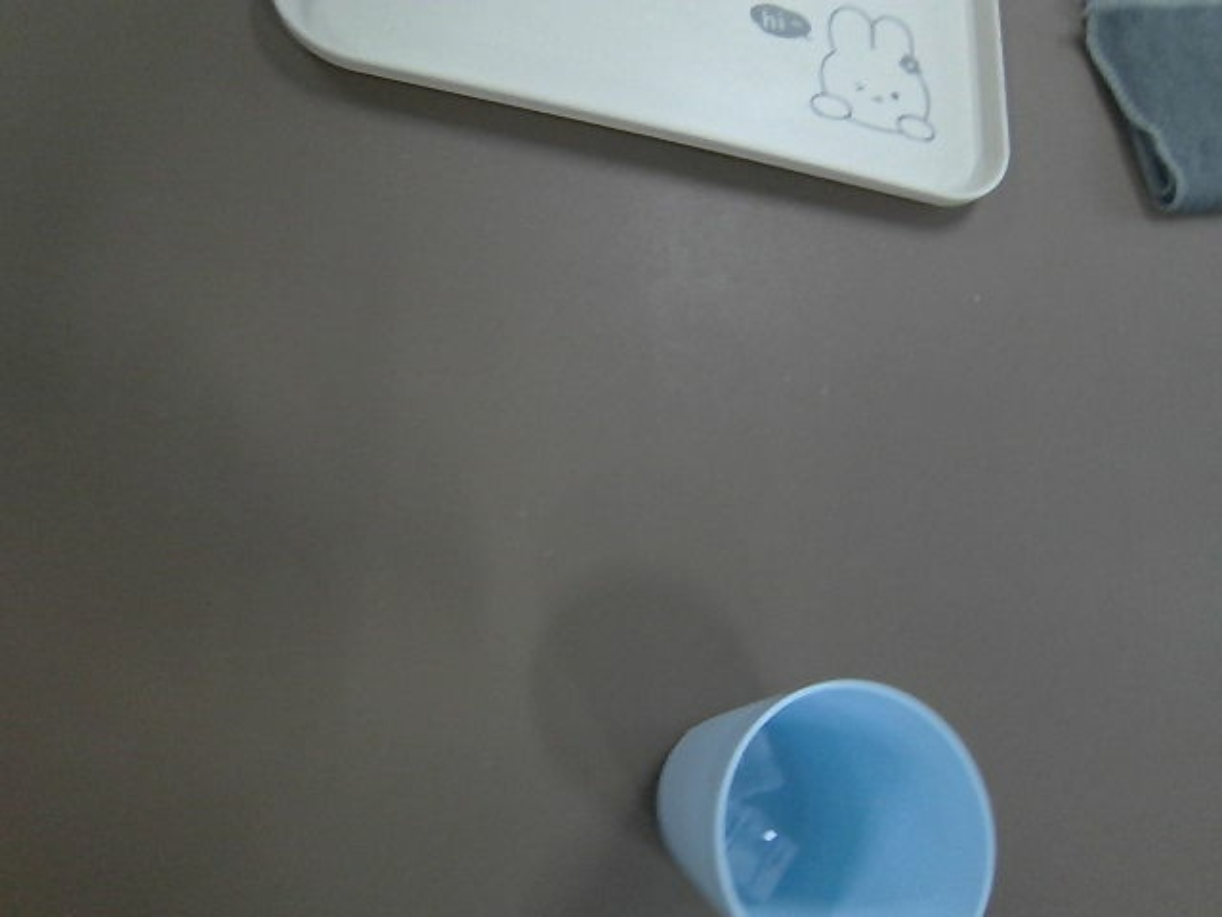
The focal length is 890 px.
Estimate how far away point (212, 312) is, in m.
0.297
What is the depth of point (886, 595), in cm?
33.4
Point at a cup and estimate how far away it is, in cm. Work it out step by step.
Location: (821, 801)
Edge pixels: (657, 798), (988, 798)
Span in the image = 988 - 657 = 331 px
True span ~ 10.0 cm
Distance = focal length * true span / span in the image = 890 * 10.0 / 331 = 26.9 cm
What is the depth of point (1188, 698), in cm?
35.7
